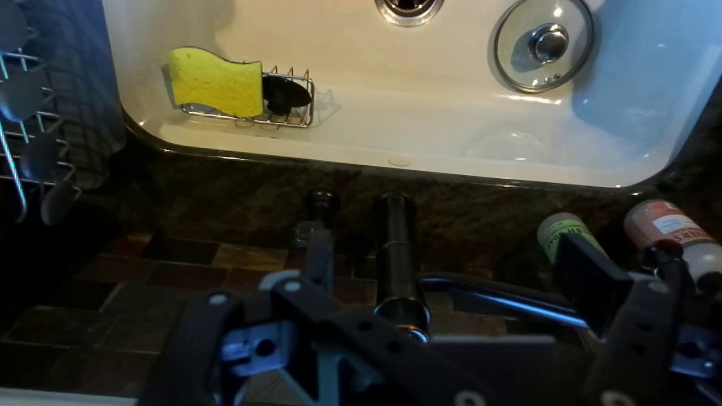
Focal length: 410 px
lid visible?
Yep
